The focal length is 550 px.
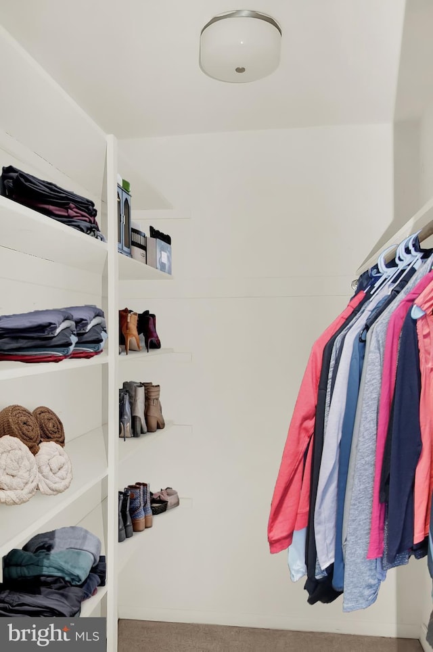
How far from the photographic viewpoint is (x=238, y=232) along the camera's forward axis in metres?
2.79

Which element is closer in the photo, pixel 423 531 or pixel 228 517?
pixel 423 531

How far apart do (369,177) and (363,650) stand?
221 centimetres

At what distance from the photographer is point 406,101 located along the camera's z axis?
242cm

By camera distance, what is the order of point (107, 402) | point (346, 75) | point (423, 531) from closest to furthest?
point (423, 531)
point (107, 402)
point (346, 75)

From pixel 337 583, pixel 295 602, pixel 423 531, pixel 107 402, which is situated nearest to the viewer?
pixel 423 531

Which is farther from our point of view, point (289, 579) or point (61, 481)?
point (289, 579)

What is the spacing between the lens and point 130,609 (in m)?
2.77

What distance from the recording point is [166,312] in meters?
2.83

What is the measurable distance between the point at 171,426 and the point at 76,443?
1.85 feet

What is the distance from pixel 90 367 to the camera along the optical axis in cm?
237

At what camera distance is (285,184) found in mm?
2764

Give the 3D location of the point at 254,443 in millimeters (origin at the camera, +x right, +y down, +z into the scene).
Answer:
(188, 588, 2752)

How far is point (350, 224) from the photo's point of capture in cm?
271

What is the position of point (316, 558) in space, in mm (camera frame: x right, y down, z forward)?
(267, 621, 1469)

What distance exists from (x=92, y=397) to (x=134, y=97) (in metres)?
1.32

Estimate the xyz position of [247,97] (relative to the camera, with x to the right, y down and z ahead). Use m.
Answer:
(0.13, -1.00, 2.39)

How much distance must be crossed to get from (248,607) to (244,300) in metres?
1.51

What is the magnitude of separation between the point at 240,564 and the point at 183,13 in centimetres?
239

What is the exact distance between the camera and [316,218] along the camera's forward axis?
273 cm

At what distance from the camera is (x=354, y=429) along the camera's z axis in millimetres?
1441

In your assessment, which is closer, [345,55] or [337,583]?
[337,583]

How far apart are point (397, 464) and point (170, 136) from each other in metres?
2.18
